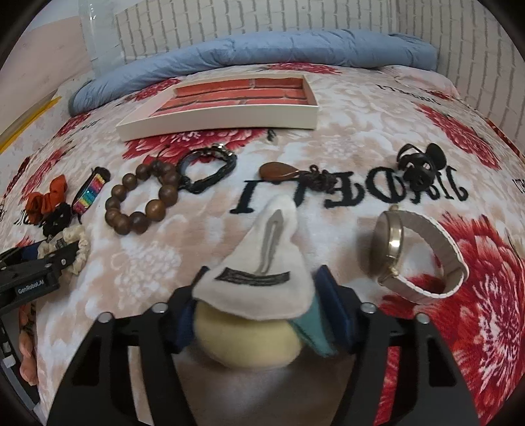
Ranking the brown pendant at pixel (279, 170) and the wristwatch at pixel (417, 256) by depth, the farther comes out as the brown pendant.
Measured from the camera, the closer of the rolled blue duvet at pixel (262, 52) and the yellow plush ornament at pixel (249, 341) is the yellow plush ornament.
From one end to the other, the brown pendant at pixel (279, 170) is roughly four centimetres.
